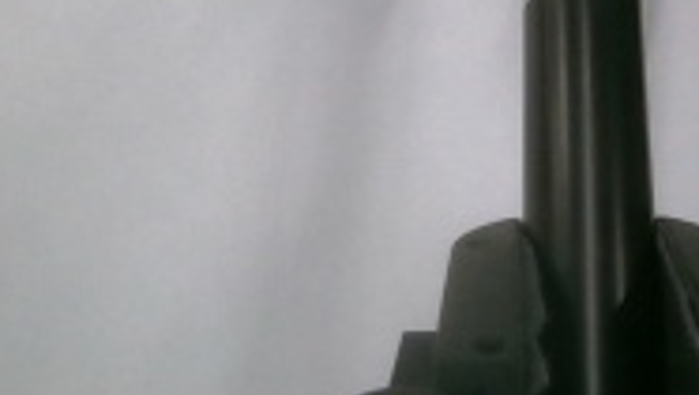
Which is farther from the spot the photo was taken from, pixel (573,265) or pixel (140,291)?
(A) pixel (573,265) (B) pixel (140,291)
(B)
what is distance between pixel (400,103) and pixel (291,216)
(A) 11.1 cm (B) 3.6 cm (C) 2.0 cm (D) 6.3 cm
(B)
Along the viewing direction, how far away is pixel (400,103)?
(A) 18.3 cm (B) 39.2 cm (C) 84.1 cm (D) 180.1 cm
(A)
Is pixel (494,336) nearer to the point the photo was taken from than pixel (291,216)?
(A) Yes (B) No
(A)
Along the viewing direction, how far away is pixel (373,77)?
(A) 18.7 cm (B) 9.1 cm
(A)
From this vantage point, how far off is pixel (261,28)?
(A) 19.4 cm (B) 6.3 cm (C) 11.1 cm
(A)
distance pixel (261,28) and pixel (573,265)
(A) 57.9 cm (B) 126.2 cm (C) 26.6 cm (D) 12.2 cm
(D)
